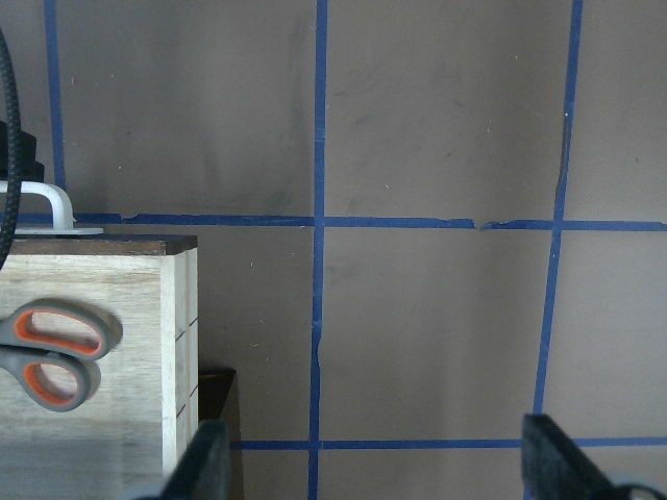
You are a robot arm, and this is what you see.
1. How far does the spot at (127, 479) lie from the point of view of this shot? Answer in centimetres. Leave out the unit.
37.0
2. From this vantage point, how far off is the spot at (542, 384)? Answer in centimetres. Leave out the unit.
51.4
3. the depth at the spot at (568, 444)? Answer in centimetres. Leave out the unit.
12.4
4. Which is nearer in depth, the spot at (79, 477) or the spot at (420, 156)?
spot at (79, 477)
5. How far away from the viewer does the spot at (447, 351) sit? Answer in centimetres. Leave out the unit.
50.2
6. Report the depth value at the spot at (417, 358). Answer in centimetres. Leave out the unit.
50.2
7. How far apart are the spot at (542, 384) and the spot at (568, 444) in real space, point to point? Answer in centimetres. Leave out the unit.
43.1
